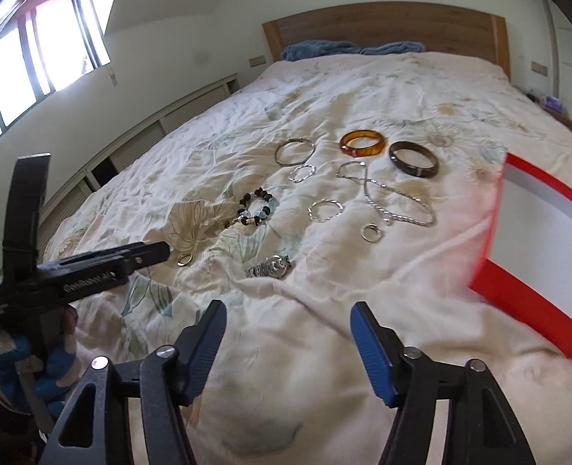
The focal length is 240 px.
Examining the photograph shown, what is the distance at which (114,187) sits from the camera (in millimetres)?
618

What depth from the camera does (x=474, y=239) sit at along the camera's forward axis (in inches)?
6.98

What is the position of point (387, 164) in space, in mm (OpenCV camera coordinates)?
(137, -93, 295)

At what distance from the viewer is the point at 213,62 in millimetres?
1618

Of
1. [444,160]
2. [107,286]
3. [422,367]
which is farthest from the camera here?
[444,160]

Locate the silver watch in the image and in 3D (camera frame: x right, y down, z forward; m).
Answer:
[271, 267], at (-0.014, 0.033, 0.230)

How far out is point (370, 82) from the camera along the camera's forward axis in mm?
668

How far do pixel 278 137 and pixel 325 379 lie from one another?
15.48 inches

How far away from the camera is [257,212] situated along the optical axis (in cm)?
29.7

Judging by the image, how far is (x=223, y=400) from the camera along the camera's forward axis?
12.7cm

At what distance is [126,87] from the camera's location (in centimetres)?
105.2

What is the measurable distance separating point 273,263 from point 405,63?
1.22 metres

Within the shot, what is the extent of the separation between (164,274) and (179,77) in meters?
1.79

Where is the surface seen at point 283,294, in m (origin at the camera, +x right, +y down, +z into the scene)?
(-0.002, 0.051, 0.193)

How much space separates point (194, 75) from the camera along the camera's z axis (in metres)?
1.51

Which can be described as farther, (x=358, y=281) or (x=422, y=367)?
(x=358, y=281)

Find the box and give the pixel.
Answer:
(523, 293)

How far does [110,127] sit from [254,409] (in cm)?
160.2

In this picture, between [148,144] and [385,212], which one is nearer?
[385,212]
